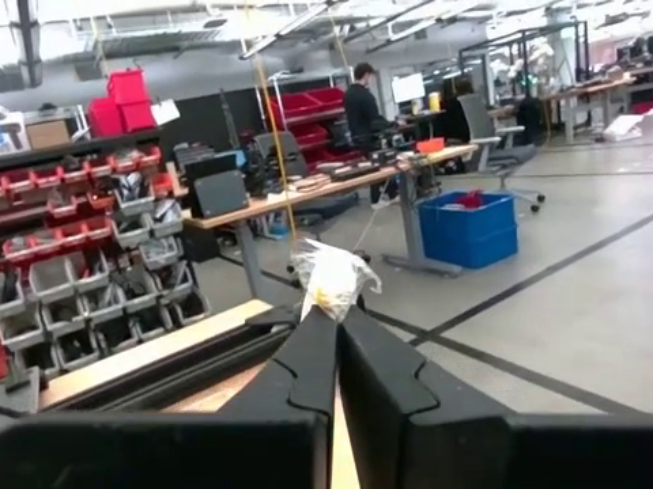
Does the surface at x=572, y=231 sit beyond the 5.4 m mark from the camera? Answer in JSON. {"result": false}
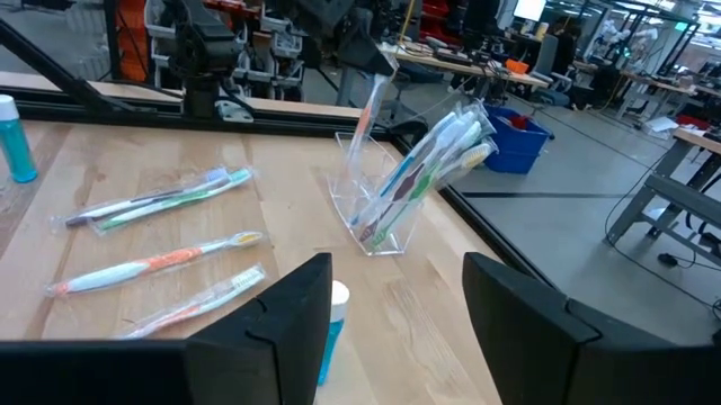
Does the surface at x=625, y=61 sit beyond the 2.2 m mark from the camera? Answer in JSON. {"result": true}
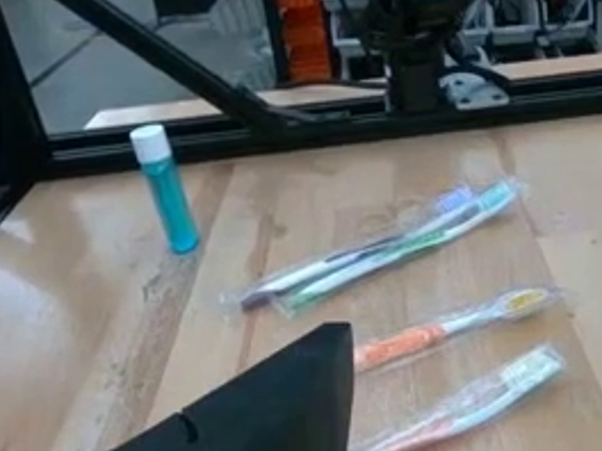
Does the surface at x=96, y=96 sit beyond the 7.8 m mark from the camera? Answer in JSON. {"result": false}
